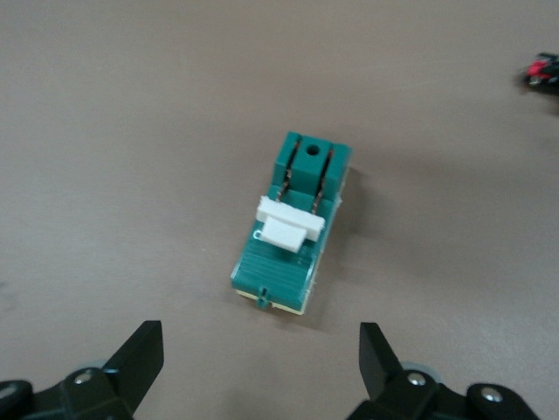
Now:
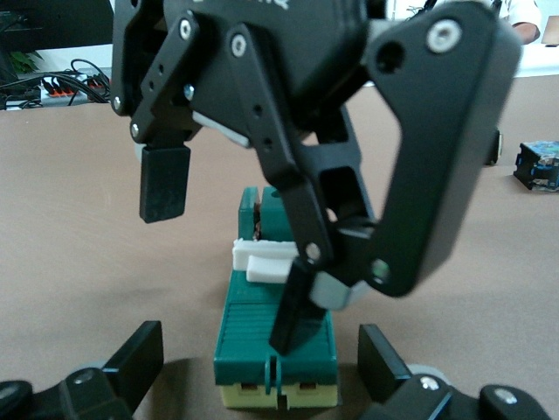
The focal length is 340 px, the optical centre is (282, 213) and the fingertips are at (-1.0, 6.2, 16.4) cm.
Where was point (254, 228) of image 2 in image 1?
[284, 179]
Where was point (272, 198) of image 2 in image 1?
[306, 155]
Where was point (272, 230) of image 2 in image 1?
[300, 182]
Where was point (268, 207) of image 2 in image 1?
[299, 168]
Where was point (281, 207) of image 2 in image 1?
[312, 170]
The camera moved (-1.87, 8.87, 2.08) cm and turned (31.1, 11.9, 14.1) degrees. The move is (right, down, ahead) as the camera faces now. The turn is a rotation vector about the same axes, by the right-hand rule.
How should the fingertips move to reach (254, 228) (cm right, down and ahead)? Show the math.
Match in image 1: (284, 179)
Lens distortion: small
Without the rotation = (284, 179) rotated by (-31.1, -11.9, -14.1) degrees = (224, 385)
Shift in y = 385 - 228 = 157 px
Pixels from centre = 385 - 213 = 172 px
Depth = (focal length · move down - pixels from centre · move ahead) / shift = (340 · 8.87 - 172 · 2.08) / 157 = (3015.8 - 357.76) / 157 = 2658.04 / 157 = 16.9 cm
Right of the camera = (x - centre x) · depth / focal length = (254 - 282) · 16.9 / 340 = -1.4 cm
Down from the camera = (y - centre y) · depth / focal length = (228 - 213) · 16.9 / 340 = 0.7 cm
Offset = (right, down, depth) - fingertips = (-1.4, 0.7, 16.9) - (-1.0, 6.2, 16.4) = (-0.4, -5.5, 0.5) cm
Between the fingers? no
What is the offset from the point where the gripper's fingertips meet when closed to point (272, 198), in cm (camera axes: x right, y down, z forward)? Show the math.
Match in image 1: (306, 155)
Lens distortion: small
Without the rotation = (306, 155) rotated by (-31.1, -11.9, -14.1) degrees = (242, 350)
Shift in y = 350 - 198 = 152 px
Pixels from centre = 350 - 213 = 137 px
Depth = (focal length · move down - pixels from centre · move ahead) / shift = (340 · 8.87 - 137 · 2.08) / 152 = (3015.8 - 284.96) / 152 = 2730.84 / 152 = 18.0 cm
Right of the camera = (x - centre x) · depth / focal length = (272 - 282) · 18.0 / 340 = -0.5 cm
Down from the camera = (y - centre y) · depth / focal length = (198 - 213) · 18.0 / 340 = -0.8 cm
Offset = (right, down, depth) - fingertips = (-0.5, -0.8, 18.0) - (-1.0, 6.2, 16.4) = (0.5, -7.0, 1.6) cm
Between the fingers? no
